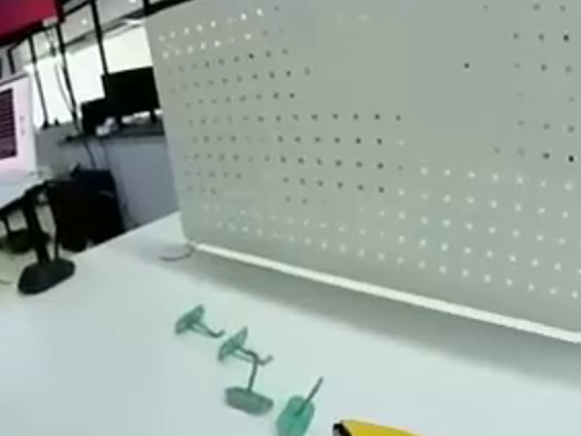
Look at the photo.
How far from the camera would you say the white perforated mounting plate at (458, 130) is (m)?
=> 0.403 meters
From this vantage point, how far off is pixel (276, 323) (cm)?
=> 47.6 centimeters
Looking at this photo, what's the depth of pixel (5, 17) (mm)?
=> 616 millimeters
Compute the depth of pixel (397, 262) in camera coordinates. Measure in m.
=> 0.491 meters
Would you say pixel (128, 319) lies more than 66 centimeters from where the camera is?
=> no
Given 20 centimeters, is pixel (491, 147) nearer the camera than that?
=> no
